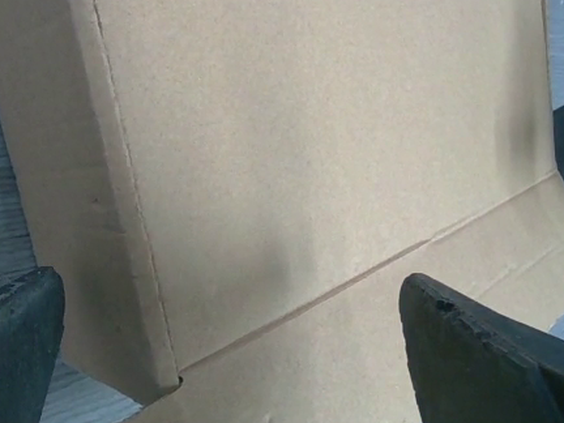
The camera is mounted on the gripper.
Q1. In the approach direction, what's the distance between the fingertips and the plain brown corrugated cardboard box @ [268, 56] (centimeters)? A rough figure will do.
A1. 5 centimeters or so.

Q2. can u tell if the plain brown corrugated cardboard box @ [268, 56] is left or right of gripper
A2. Right, as far as I can tell.

